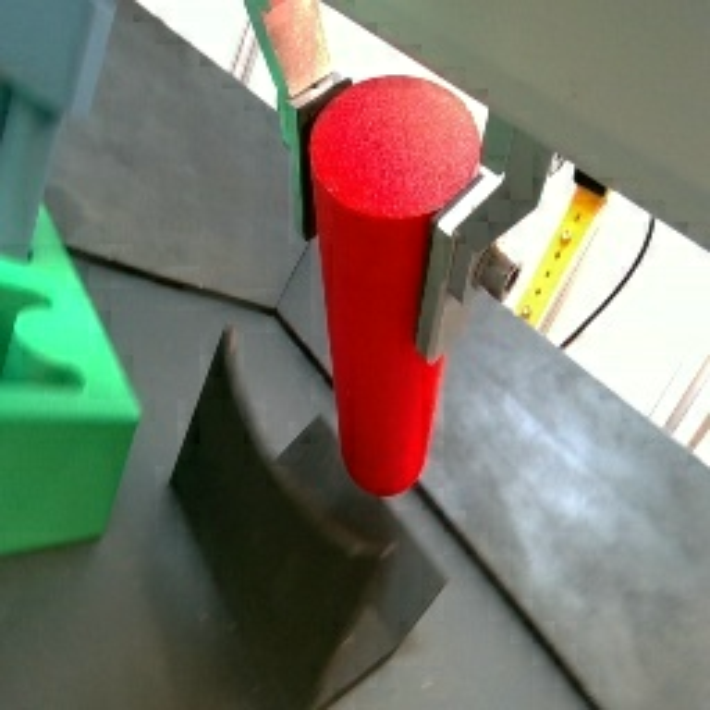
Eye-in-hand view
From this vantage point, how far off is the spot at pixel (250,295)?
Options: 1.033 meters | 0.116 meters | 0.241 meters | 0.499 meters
0.499 meters
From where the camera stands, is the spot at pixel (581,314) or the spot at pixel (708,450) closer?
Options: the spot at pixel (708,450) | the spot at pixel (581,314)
the spot at pixel (708,450)
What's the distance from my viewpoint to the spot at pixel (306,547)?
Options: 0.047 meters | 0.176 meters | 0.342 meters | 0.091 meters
0.176 meters
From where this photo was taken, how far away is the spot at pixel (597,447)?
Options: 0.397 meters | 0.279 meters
0.397 meters
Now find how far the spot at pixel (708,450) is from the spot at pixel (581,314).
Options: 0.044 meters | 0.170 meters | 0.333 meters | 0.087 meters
0.170 meters
